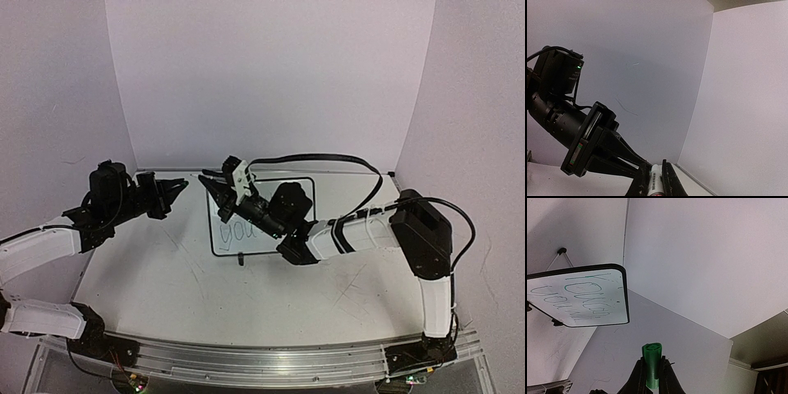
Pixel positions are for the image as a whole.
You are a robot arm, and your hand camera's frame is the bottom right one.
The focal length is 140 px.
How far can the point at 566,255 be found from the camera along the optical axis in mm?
291

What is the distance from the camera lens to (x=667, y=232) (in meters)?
0.519

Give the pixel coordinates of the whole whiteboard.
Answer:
(614, 316)

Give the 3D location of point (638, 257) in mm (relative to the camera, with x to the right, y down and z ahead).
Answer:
(-82, -187, 703)

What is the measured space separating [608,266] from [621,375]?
2.515ft

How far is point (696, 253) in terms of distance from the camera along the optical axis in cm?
54.0

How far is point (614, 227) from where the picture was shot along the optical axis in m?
0.454

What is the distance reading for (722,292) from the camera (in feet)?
2.103

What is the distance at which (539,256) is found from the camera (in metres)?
0.208

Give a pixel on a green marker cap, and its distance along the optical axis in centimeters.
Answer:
(651, 359), 8.5 centimeters

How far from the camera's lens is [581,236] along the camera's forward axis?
0.313 metres

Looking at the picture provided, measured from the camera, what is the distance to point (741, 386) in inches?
48.50

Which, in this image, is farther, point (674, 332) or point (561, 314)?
point (674, 332)

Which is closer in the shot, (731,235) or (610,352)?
(731,235)

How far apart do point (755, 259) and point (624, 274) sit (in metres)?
0.499

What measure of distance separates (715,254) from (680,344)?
0.633 m

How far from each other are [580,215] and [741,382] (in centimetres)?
209.3

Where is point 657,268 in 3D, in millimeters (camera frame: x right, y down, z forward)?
(19, -129, 710)

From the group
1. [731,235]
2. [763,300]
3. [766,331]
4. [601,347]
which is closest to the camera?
[731,235]
